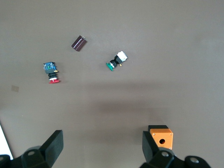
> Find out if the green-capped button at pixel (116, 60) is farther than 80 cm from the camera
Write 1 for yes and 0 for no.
0
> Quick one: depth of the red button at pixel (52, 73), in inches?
20.0 in.
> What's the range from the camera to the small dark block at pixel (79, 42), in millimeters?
486 mm.
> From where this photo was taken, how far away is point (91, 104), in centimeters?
54.6 cm.
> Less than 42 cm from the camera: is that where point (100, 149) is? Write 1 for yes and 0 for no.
0
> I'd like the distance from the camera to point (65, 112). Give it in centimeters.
55.3 cm.
